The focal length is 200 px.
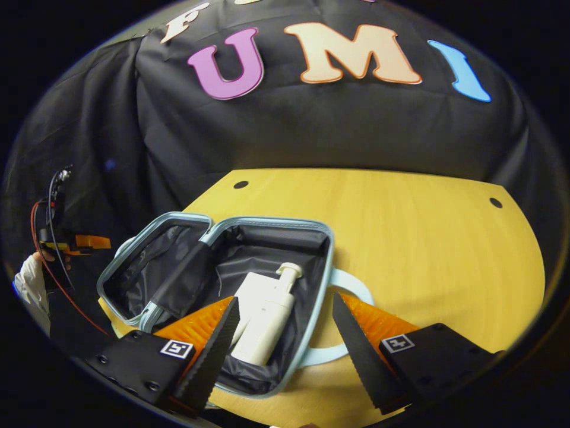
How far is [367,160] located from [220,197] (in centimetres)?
51.6

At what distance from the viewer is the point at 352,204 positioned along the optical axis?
47.0 centimetres

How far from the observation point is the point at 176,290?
24.8 centimetres

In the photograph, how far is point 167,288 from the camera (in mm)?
238

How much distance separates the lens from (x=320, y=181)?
1.960 ft

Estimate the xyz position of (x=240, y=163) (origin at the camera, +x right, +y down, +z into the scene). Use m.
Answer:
(-0.171, -0.224, 0.699)

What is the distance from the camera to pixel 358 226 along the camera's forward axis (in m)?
0.402

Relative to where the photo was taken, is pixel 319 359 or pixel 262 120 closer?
pixel 319 359

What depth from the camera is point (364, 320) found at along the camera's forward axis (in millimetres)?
89

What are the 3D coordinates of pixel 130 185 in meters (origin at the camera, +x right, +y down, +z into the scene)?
(-0.713, -0.155, 0.653)

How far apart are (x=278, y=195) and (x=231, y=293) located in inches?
14.03

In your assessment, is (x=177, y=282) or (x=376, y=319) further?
(x=177, y=282)

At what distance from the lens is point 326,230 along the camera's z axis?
12.13 inches

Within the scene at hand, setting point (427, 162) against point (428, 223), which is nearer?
point (428, 223)

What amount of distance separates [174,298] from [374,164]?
670mm

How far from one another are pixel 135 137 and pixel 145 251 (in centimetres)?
67.4

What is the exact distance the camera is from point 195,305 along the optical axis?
263 mm
